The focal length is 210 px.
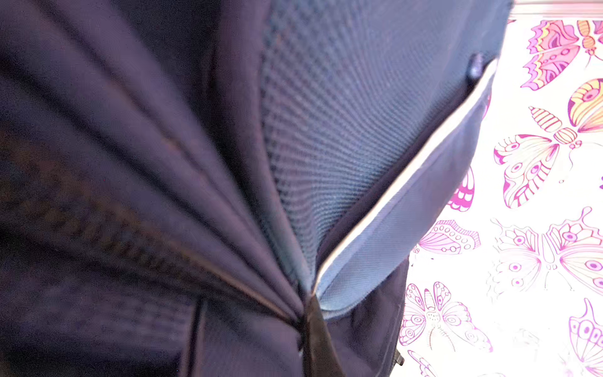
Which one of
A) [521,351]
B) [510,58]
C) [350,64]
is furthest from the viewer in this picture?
[510,58]

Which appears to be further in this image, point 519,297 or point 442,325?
point 442,325

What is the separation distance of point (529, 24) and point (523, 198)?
409mm

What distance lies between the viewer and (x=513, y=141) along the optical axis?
1.736ft

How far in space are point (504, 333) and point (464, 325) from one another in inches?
2.95

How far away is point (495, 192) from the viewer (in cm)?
54.1

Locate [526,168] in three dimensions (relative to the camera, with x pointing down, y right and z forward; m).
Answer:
(-0.036, 0.576, 0.512)

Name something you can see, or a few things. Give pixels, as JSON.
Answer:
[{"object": "student bag", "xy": [326, 130]}]

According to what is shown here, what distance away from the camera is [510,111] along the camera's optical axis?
539 mm

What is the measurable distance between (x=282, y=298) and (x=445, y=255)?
69.1 centimetres

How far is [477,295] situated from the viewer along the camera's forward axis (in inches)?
21.43

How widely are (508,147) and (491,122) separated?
7.3 cm

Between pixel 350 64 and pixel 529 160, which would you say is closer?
pixel 350 64

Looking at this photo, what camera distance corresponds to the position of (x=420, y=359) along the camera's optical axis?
60.5 centimetres

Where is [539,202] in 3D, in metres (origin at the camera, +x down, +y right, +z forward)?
(0.041, 0.586, 0.496)

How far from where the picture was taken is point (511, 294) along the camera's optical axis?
50.9cm

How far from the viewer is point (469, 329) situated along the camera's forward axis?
548 millimetres

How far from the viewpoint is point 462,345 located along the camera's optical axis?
554 millimetres
